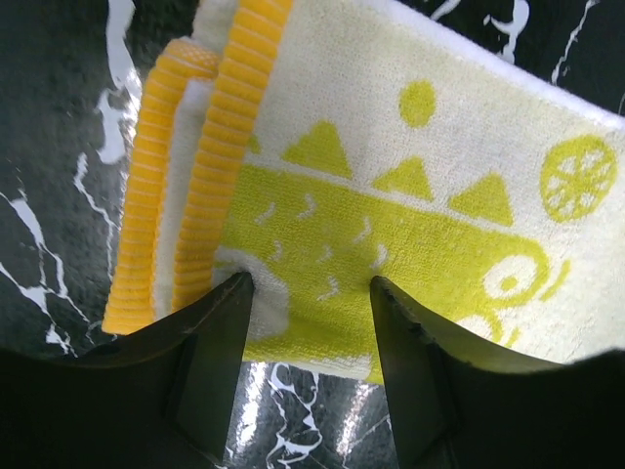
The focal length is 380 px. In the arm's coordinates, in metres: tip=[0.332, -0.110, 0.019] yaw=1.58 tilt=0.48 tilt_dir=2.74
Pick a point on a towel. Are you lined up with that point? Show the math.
Towel: at (392, 151)
Going straight down, the gripper lands at: (309, 287)
Offset right in the picture ≈ 0.029 m
Offset up in the picture ≈ 0.052 m
Picture right, in the arm's axes = (cos(yaw), sin(yaw)) = (cos(1.58), sin(1.58)) = (-0.009, 1.000)
Picture up, in the arm's axes = (-sin(yaw), cos(yaw)) = (-1.000, -0.009)
Move = offset right × picture right + offset up × picture up = 0.029 × (-0.009, 1.000) + 0.052 × (-1.000, -0.009) = (-0.052, 0.029) m
Goal = tip + move = (0.332, -0.110) + (-0.052, 0.029) = (0.280, -0.081) m
Distance to move = √((-0.052)² + 0.029²) = 0.060 m
Lined up (within 0.02 m)? 0.060 ≥ 0.02, so no
